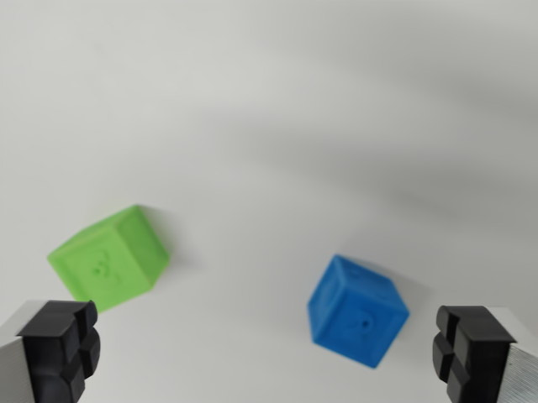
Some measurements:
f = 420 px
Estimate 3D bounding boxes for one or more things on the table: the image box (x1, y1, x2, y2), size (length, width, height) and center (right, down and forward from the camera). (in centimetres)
green cube: [48, 206, 169, 311], [5.8, 5.7, 5.3], [-11.8, 4.1, 33.0] cm
blue cube: [308, 255, 409, 368], [5.7, 5.6, 5.2], [6.6, 8.2, 33.5] cm

